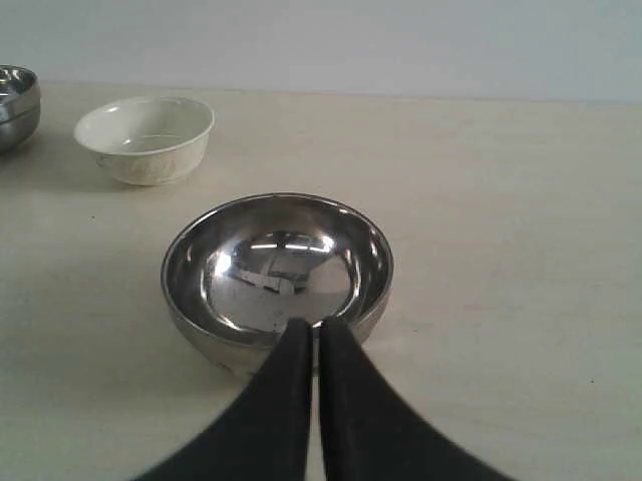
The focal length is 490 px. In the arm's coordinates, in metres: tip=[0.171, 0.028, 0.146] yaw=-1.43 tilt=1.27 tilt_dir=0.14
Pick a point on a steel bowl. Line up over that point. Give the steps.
Steel bowl: pixel (278, 274)
Spot straight below the gripper: below the image
Error right in the image ≈ -0.026 m
Error up in the image ≈ 0.176 m
Image right, in the arm's axes = (cos(yaw), sin(yaw)) = (cos(-1.43), sin(-1.43)) = (0.140, -0.990)
Image up, in the arm's axes = (-sin(yaw), cos(yaw)) = (0.990, 0.140)
Move = error right * image right + error up * image up = -0.026 * (0.140, -0.990) + 0.176 * (0.990, 0.140) = (0.171, 0.050) m
Target = tip + move = (0.171, 0.028) + (0.171, 0.050) = (0.342, 0.078) m
Distance to move = sqrt(0.171^2 + 0.050^2) = 0.178 m
Lined up before moving (within 0.02 m)? 0.178 >= 0.02, so no
